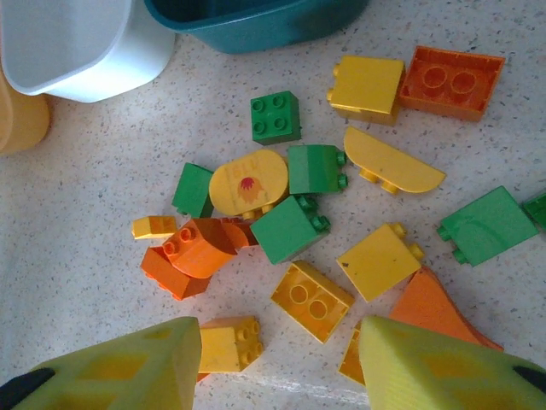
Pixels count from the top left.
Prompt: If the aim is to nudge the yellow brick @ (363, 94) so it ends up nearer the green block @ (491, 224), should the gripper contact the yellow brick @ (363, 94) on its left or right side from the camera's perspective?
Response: Left.

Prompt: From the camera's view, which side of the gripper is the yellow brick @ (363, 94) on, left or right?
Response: Right.

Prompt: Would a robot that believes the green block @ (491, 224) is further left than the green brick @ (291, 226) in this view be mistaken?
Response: Yes.

